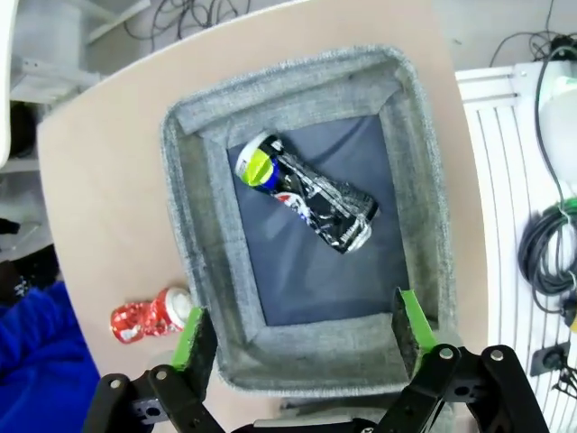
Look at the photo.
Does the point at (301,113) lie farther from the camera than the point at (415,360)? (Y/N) Y
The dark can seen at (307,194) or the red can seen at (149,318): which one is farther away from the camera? red can
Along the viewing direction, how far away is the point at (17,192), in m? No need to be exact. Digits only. 1.38
